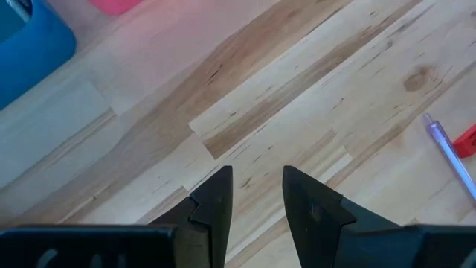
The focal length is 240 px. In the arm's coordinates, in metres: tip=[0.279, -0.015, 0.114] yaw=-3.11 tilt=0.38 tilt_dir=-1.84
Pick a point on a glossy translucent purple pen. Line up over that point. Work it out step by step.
Glossy translucent purple pen: pixel (433, 126)
Going straight down, the gripper lands at: (235, 157)
Error right in the image ≈ 0.216 m
Error up in the image ≈ 0.031 m
Image right, in the arm's axes = (cos(yaw), sin(yaw)) = (cos(-3.11), sin(-3.11)) = (-1.000, -0.032)
Image up, in the arm's axes = (-sin(yaw), cos(yaw)) = (0.032, -1.000)
Move = error right × image right + error up × image up = 0.216 × (-1.000, -0.032) + 0.031 × (0.032, -1.000) = (-0.215, -0.038) m
Target = tip + move = (0.279, -0.015) + (-0.215, -0.038) = (0.064, -0.053) m
Length of the move = √((-0.215)² + (-0.038)²) = 0.218 m
Lined up to begin with (within 0.02 m)? 0.218 ≥ 0.02, so no
